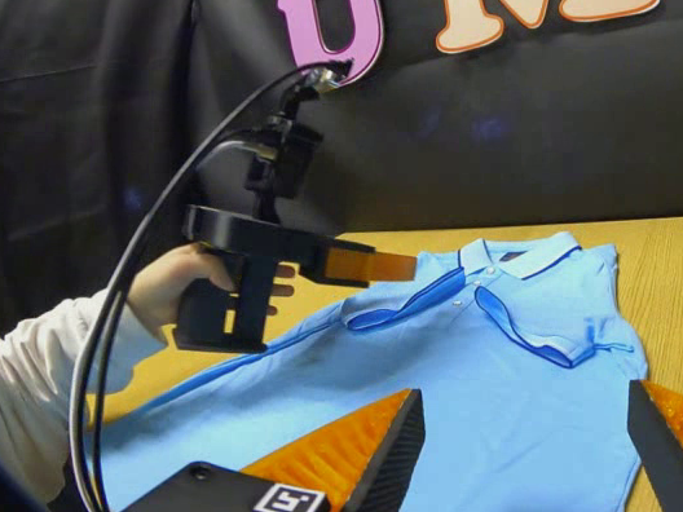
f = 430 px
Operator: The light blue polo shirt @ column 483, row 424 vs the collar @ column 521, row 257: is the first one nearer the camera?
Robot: Yes
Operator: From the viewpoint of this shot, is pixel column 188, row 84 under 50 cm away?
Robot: No
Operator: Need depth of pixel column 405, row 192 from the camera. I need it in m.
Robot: Looks like 0.765 m.
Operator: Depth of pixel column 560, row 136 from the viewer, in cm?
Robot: 52.6 cm or so.
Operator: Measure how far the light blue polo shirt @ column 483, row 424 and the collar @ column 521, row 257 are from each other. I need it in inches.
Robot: The distance is about 11.6 in.
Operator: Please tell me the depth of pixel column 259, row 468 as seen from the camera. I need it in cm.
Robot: Roughly 10.6 cm.
